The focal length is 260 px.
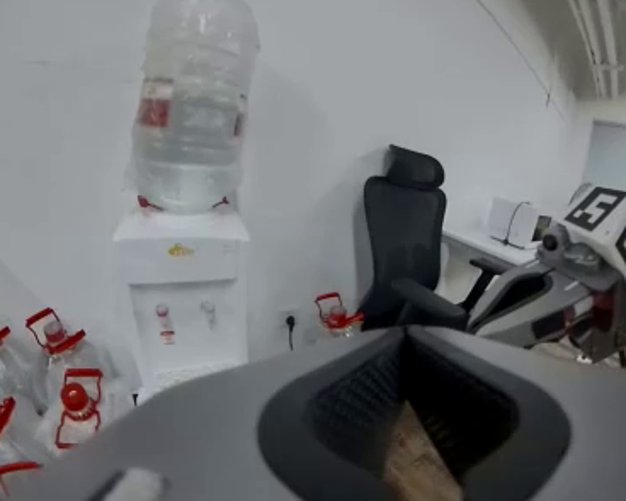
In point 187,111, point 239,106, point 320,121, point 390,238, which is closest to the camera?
point 187,111

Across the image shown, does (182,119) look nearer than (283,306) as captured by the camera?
Yes

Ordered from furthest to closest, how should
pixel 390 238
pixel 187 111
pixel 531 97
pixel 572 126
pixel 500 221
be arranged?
pixel 572 126 → pixel 531 97 → pixel 500 221 → pixel 390 238 → pixel 187 111

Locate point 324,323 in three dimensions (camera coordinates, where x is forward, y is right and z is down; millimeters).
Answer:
(976, 35, 273)

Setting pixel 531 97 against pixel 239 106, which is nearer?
pixel 239 106

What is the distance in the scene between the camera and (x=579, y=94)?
181.8cm

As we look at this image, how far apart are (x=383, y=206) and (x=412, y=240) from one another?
231mm

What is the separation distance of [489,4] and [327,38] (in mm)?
1262

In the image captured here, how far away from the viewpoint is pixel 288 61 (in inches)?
29.15

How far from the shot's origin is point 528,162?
1.608 m

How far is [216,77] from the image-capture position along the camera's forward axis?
489 millimetres

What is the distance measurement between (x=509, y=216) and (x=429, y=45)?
1.041m

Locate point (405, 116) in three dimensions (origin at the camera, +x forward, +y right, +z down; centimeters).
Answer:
(99.3, 39.1, -60.4)

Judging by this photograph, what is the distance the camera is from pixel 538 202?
76.66 inches

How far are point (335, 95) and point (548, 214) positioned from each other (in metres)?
1.407

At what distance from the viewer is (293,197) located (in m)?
0.948

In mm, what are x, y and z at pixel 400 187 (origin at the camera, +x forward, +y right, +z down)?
(1023, 365, -267)

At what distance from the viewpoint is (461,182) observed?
1.305 m

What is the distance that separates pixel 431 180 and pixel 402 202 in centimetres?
21.2

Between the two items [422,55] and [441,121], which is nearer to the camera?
[422,55]

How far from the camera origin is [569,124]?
6.190ft

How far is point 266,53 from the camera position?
0.706 m

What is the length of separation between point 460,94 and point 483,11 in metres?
0.644
